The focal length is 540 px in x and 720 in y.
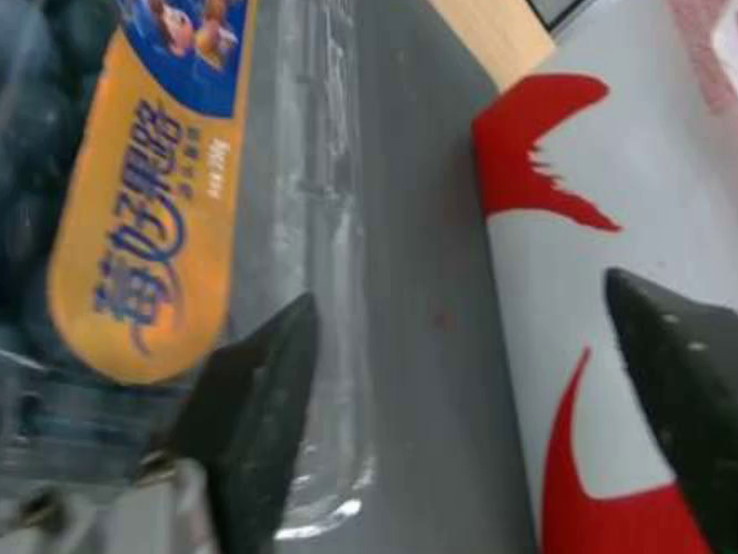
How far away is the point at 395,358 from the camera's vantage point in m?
0.239

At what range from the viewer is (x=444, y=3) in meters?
0.452

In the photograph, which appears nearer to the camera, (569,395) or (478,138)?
(569,395)

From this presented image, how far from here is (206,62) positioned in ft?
0.509

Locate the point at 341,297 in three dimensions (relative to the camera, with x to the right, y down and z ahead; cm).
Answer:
(-1.1, 0.6, 22.7)

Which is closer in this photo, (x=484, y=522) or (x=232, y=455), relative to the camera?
(x=232, y=455)

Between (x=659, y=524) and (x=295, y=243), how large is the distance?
17.2 cm

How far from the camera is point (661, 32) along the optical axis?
27.8 cm

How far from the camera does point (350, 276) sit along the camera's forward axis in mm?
235

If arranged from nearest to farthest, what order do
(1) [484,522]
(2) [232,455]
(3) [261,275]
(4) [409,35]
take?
(2) [232,455], (3) [261,275], (1) [484,522], (4) [409,35]

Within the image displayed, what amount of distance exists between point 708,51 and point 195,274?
251 mm

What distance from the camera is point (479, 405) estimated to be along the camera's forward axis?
27.5 cm

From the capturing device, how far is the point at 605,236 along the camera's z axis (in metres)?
0.261

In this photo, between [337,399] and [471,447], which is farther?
[471,447]

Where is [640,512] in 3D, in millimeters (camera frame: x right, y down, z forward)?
(116, 75, 220)

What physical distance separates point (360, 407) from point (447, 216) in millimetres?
135

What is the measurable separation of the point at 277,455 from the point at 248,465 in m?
0.014

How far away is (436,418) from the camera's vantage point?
0.807 feet

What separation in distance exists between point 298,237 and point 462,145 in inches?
7.48

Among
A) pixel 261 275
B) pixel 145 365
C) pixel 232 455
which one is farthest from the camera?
pixel 261 275

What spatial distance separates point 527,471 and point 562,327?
0.193 feet

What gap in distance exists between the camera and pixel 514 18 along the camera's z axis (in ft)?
1.999

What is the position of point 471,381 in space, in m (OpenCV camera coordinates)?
(0.054, 0.041, 0.278)
